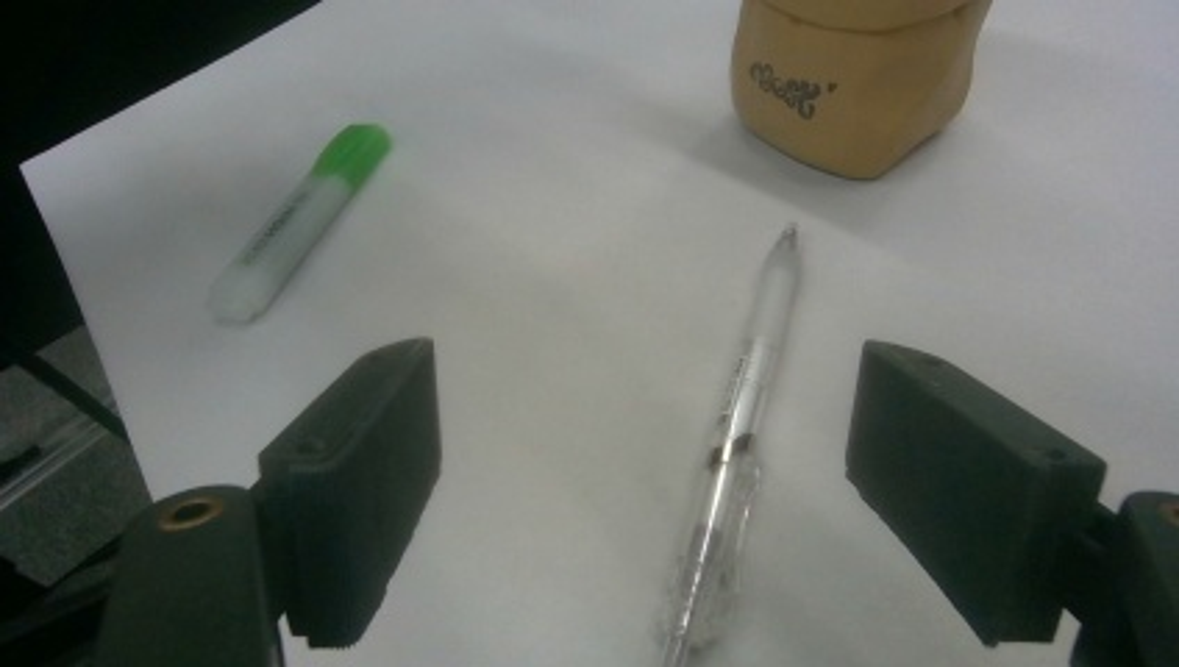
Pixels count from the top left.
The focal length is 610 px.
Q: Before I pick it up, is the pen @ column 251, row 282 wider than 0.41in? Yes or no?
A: yes
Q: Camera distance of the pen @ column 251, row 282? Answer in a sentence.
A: The picture puts the pen @ column 251, row 282 at a depth of 9.8in.
